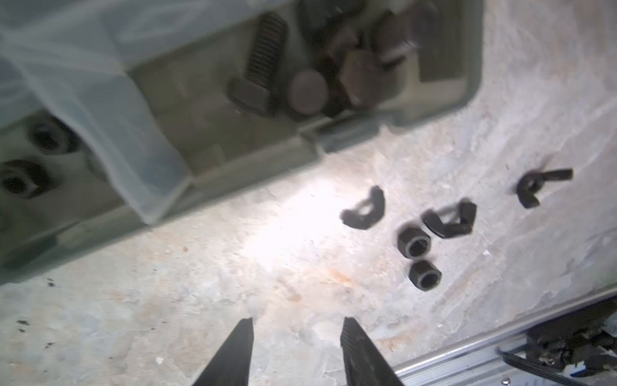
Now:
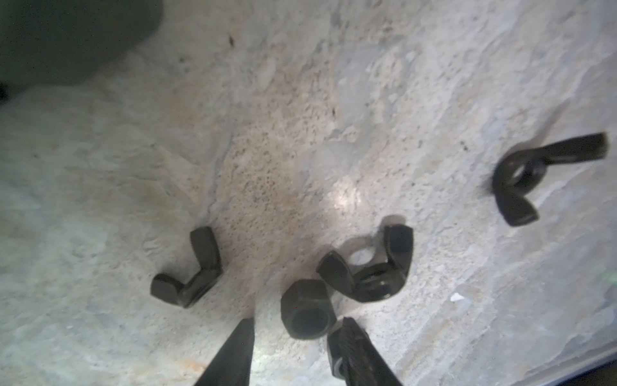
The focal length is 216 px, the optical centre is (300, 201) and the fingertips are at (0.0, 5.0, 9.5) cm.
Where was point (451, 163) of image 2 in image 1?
[499, 174]
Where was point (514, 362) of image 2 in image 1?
[510, 305]
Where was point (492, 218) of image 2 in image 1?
[514, 206]
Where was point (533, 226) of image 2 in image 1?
[534, 214]
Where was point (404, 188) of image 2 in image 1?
[474, 184]
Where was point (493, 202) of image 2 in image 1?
[516, 197]
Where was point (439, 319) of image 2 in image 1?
[473, 266]
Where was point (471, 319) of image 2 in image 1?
[491, 269]
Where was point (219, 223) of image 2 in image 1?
[385, 189]
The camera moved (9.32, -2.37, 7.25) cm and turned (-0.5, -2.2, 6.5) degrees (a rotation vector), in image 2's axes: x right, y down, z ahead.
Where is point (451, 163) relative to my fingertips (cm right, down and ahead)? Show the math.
Match in image 1: (499, 174)
Lens distortion: small
With the camera's turn undone = (499, 174) rotated by (0.5, 2.2, -6.5) degrees = (511, 147)
Shift in x = 511 − 451 = 60 px
Pixels from centre = 511 − 300 = 211 px
Depth = (focal length × move right − pixels from centre × move ahead) ÷ shift = (216 × 9.32 − 211 × 7.25) ÷ 60 = (2013.12 − 1529.75) ÷ 60 = 483.37 ÷ 60 = 8.1 cm
Right of the camera = (x − centre x) × depth ÷ focal length = (451 − 300) × 8.1 ÷ 216 = 5.7 cm
Down from the camera = (y − centre y) × depth ÷ focal length = (163 − 201) × 8.1 ÷ 216 = -1.4 cm
From the fingertips = (right, down, depth) − fingertips = (5.7, -1.4, 8.1) − (0.0, 5.0, 9.5) = (5.7, -6.4, -1.4) cm
Is that point where the fingertips would close? no
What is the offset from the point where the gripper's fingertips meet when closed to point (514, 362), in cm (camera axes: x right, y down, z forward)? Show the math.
Match in image 1: (510, 305)
Lens distortion: small
With the camera's turn undone = (510, 305) rotated by (0.5, 2.2, -6.5) degrees = (537, 281)
Shift in y = 281 − 362 = -81 px
Pixels from centre = 281 − 201 = 80 px
Depth = (focal length × move down − pixels from centre × move ahead) ÷ shift = (216 × (-2.37) − 80 × 7.25) ÷ (-81) = (-511.92 − 580) ÷ (-81) = -1091.92 ÷ (-81) = 13.5 cm
Right of the camera ≈ 13.6 cm
Down from the camera ≈ 9.4 cm
From the fingertips = (right, down, depth) − fingertips = (13.6, 9.4, 13.5) − (0.0, 5.0, 9.5) = (13.6, 4.4, 4.0) cm
Is that point where the fingertips would close? no
